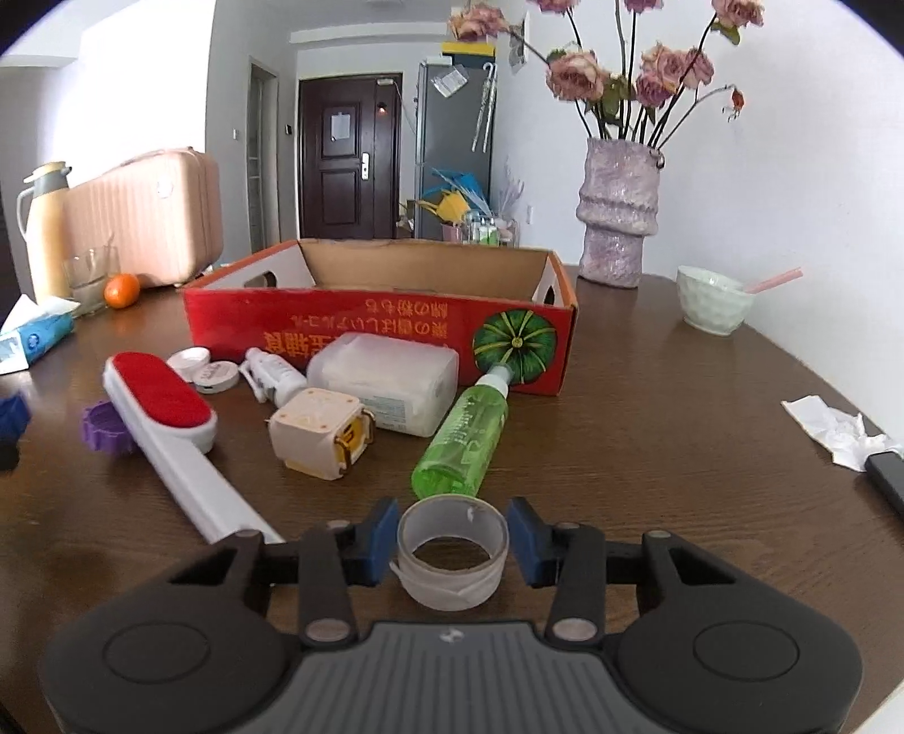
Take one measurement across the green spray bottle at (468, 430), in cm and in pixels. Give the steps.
Actual size ≈ 3.2 cm
Endpoints: (446, 417), (496, 448)
Size in pixels = √((496 - 446)² + (448 - 417)²) = 59 px
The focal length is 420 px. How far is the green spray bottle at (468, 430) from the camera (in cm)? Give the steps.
Depth = focal length × actual size / size in pixels = 420 × 3.2 / 59 = 22.8 cm
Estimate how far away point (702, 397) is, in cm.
32.6
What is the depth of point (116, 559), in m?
0.155
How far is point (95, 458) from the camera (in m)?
0.216
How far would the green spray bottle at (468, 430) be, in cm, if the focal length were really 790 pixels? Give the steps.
Depth = focal length × actual size / size in pixels = 790 × 3.2 / 59 = 42.8 cm
